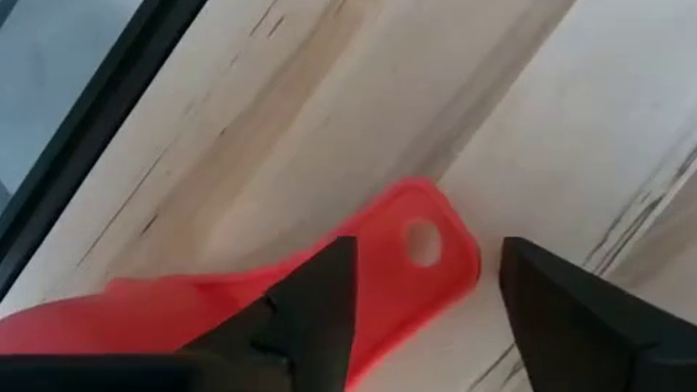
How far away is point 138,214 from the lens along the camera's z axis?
6.04 inches

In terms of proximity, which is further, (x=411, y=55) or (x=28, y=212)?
(x=28, y=212)

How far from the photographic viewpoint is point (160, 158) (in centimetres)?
15.2

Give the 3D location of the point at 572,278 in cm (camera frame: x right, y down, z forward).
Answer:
(3.9, 1.4, 7.9)

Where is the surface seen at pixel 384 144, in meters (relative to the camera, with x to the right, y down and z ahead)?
(0.010, -0.013, 0.122)

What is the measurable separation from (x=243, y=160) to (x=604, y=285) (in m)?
0.100

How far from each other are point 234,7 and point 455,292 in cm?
10.7

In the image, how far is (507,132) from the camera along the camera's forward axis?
0.364 feet

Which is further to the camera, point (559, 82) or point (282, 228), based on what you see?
point (282, 228)

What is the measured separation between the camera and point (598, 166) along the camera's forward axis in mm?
102

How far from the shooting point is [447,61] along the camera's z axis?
119 millimetres

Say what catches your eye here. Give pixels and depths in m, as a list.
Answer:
- red cup (222, 296): 0.131 m

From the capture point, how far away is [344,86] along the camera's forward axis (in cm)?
12.9

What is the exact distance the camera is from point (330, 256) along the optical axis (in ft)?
0.300

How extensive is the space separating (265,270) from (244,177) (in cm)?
2.8

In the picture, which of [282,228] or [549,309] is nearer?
[549,309]

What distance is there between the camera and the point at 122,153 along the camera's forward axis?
0.158m

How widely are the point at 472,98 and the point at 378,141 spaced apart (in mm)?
26
